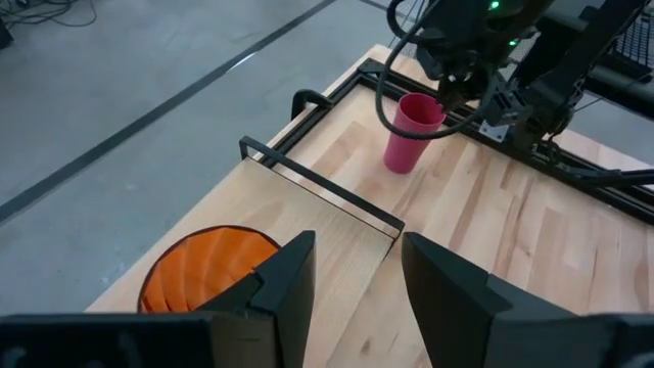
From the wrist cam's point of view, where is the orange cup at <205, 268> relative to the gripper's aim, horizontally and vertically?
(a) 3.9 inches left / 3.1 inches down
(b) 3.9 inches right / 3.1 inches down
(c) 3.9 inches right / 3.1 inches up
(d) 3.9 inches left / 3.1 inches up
(a) 3.9 inches left / 3.1 inches down
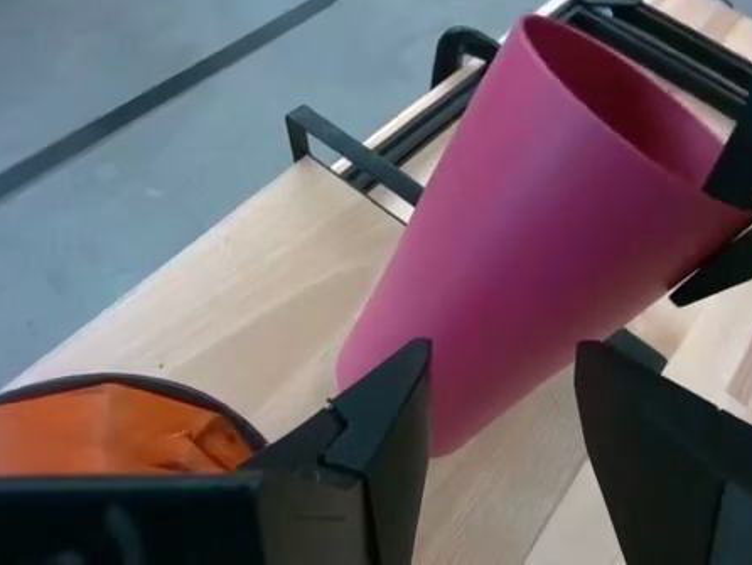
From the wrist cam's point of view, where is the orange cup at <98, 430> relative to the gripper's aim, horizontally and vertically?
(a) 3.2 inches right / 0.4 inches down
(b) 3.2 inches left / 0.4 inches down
(b) 3.2 inches left / 0.4 inches down
